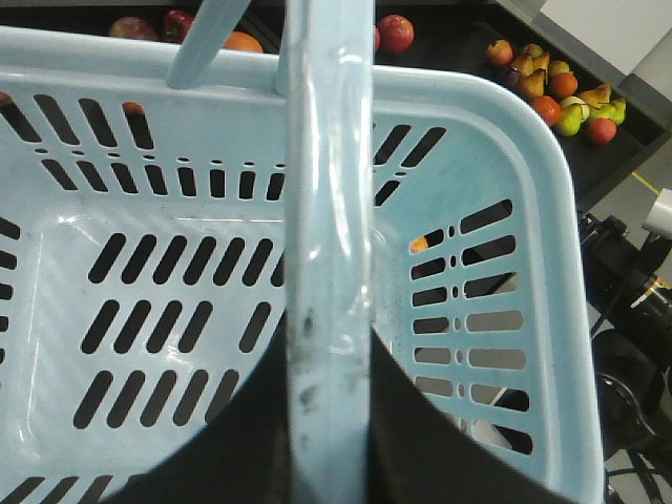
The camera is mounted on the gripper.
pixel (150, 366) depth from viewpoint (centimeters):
31.5
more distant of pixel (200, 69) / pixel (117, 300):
pixel (117, 300)
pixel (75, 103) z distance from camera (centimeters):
21.4
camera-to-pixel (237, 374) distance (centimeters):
32.3
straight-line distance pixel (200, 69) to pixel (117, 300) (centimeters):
18.4
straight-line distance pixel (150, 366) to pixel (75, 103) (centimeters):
16.8
